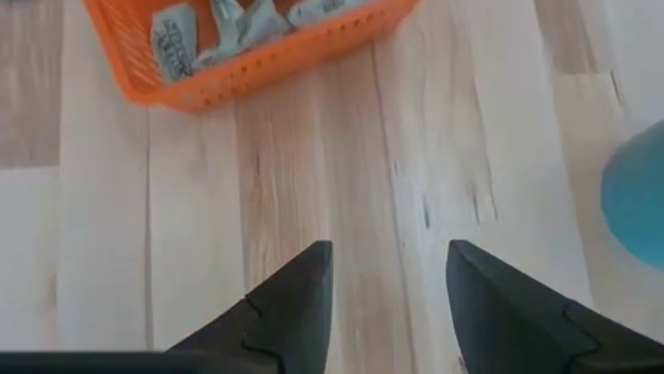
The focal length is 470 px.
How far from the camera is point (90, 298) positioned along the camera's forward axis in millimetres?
223

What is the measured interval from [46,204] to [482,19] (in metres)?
0.248

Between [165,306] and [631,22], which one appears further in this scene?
[631,22]

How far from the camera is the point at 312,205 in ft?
0.776

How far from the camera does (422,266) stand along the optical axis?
23.4 cm

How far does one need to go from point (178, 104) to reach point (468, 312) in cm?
16.7

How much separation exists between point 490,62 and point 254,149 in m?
0.137

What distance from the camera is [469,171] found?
244 mm

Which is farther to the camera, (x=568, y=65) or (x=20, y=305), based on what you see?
(x=568, y=65)

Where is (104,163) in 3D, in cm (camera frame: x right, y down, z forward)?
(-11.2, -1.2, 23.5)

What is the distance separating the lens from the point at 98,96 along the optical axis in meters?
0.241

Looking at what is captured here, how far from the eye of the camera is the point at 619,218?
232 mm

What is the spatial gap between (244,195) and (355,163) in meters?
0.058

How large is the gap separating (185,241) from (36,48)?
0.128 meters

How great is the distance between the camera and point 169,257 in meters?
0.228

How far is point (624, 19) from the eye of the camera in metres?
0.266

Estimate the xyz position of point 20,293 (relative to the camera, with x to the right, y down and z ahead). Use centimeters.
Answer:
(-14.4, 4.9, 22.2)

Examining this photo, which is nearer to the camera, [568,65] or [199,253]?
[199,253]

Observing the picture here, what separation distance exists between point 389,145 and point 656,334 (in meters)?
0.167

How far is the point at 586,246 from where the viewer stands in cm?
24.0

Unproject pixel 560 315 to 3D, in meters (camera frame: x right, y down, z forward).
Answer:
(0.034, 0.019, 0.069)
